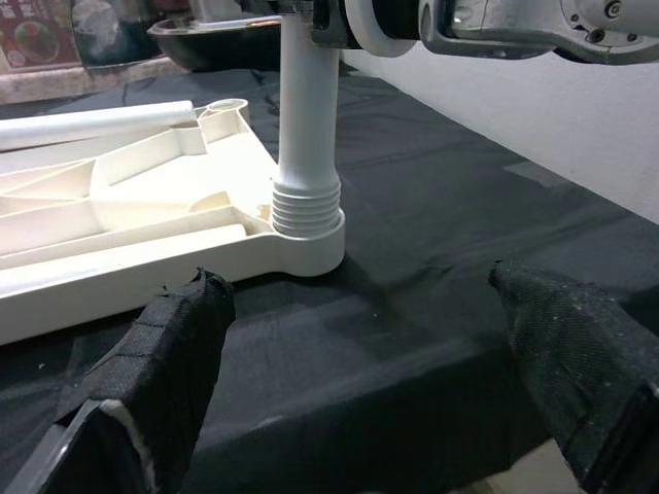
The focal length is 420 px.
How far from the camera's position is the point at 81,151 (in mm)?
461

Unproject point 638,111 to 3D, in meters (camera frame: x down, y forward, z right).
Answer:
(-0.122, 0.378, 0.274)

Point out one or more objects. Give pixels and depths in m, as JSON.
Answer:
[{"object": "socket", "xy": [313, 255], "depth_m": 0.285}]

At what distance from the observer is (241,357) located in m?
0.24

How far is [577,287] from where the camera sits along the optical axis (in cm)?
8.2

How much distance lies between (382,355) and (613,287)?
16.4cm

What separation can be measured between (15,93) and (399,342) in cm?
119.0

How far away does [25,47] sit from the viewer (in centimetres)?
99.9

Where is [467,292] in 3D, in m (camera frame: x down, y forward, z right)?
(0.031, 0.277, 0.087)

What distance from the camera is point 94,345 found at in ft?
0.83

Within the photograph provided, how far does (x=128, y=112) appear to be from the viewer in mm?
481

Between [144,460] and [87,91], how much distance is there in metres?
1.23

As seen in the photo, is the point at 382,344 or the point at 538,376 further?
the point at 382,344

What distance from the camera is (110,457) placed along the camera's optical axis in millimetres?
59

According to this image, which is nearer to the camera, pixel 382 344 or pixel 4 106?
pixel 382 344

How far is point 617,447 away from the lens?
0.215 feet

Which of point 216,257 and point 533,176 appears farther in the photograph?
point 533,176

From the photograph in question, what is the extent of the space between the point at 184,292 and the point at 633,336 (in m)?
0.08
